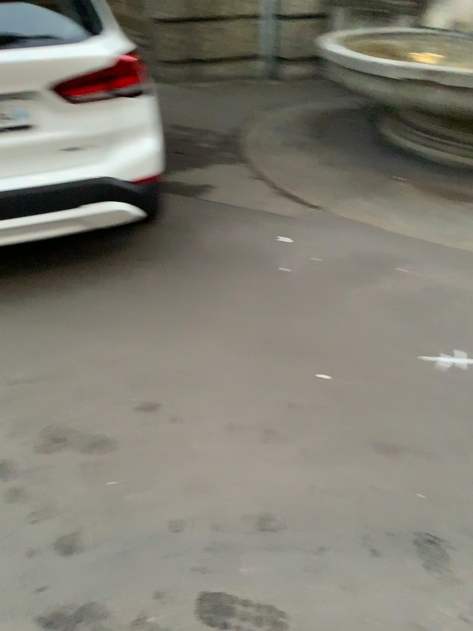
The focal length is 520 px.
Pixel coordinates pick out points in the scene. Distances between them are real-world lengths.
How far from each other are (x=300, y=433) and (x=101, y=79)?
5.92 feet

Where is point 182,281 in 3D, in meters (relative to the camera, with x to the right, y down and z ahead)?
(-0.28, -0.14, 2.71)

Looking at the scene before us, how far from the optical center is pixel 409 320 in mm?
2365

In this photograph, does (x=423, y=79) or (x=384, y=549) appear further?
(x=423, y=79)

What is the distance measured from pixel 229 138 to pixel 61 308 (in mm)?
3053

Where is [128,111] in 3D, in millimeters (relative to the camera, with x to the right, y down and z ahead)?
(-523, -964, 2535)

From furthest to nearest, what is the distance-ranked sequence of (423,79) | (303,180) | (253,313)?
(303,180) → (423,79) → (253,313)

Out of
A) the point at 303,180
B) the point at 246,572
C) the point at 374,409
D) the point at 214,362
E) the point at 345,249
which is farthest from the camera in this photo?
the point at 303,180

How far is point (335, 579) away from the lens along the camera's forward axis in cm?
137

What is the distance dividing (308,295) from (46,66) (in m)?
1.55

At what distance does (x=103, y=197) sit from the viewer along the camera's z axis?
2.56m

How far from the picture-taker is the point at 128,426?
184cm

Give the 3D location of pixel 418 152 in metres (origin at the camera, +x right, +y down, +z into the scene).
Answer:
(1.48, -1.26, 4.19)

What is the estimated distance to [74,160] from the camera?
8.09 ft

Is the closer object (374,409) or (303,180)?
(374,409)

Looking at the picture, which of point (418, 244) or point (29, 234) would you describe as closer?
point (29, 234)

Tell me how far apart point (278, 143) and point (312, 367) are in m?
3.19

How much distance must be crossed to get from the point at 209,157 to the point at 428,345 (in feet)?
9.51

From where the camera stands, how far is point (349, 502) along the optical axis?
156 centimetres

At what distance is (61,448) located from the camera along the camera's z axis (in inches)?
68.9

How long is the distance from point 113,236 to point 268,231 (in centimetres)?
96

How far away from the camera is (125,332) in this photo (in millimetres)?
2316

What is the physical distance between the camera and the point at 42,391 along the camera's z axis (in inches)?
78.3
